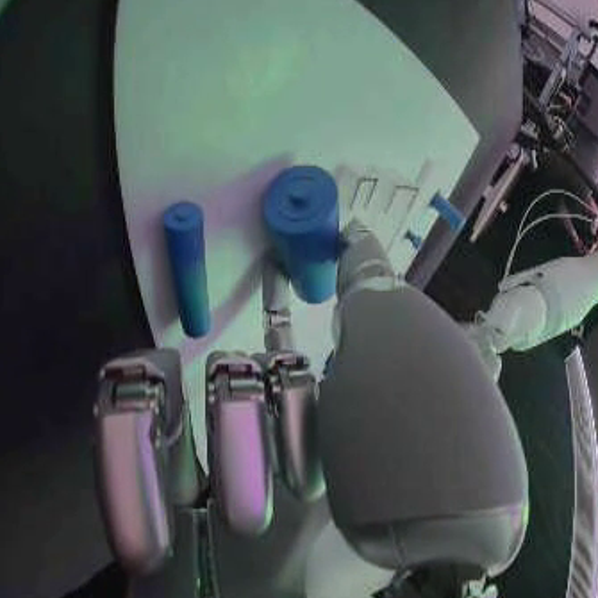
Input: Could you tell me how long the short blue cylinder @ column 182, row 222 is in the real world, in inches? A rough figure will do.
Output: about 2 in
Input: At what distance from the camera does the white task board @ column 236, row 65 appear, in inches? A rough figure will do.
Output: about 2 in
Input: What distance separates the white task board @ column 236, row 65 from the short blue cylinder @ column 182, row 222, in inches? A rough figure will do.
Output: about 2 in
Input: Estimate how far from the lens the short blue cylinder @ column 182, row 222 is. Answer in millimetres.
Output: about 68 mm
